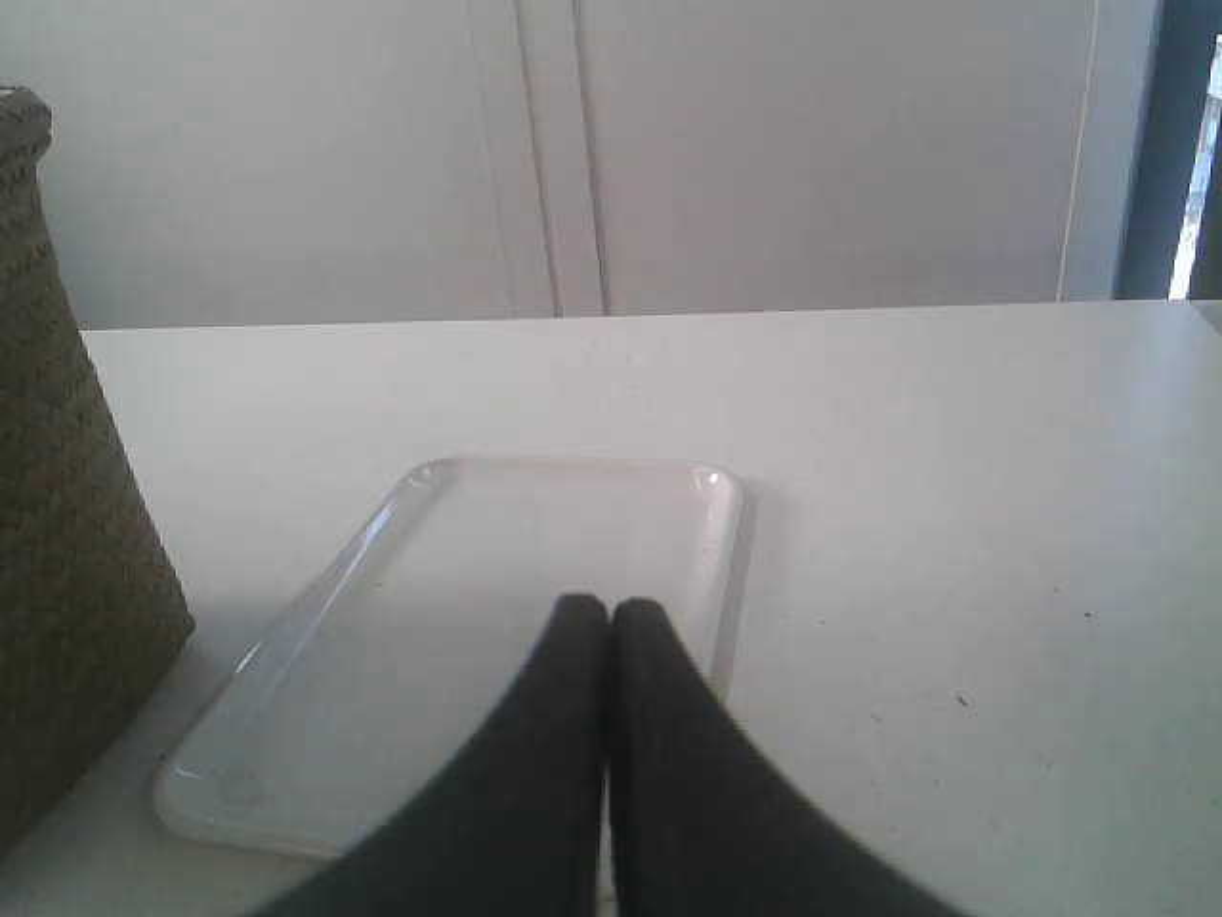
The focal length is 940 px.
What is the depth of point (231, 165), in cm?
81.5
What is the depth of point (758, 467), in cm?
51.6
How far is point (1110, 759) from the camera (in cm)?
31.9
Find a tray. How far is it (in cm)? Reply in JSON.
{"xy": [478, 631], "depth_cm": 41.9}
